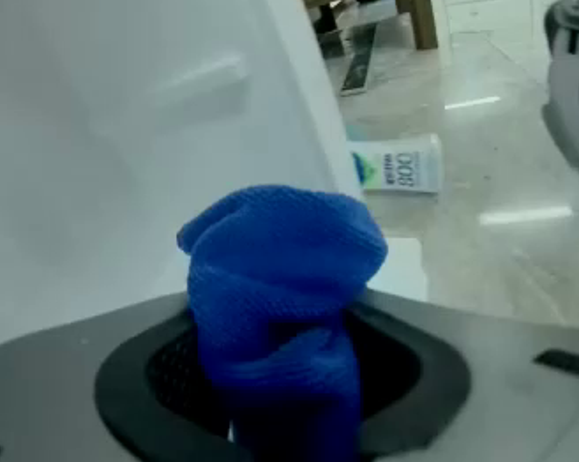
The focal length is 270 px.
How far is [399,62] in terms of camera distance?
573 mm

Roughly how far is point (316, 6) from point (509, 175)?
0.661 metres

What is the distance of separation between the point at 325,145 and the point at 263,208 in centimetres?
7.8

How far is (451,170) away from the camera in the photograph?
0.308 m

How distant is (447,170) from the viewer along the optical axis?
310mm

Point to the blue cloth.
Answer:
(281,320)

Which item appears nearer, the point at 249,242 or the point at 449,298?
the point at 249,242

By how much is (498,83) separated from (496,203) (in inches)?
12.28

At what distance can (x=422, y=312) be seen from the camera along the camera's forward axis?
0.266 feet

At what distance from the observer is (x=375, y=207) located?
12.40 inches

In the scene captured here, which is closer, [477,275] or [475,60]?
[477,275]

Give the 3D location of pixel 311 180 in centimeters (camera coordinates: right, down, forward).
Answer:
(1.2, -2.7, 14.3)

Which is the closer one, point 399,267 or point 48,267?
point 48,267

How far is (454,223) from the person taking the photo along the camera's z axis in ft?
0.867

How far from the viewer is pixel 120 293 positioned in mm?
189

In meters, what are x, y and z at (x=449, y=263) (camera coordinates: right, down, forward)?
(0.150, 0.037, 0.242)

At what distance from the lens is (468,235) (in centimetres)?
25.0

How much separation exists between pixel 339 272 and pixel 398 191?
0.267 metres
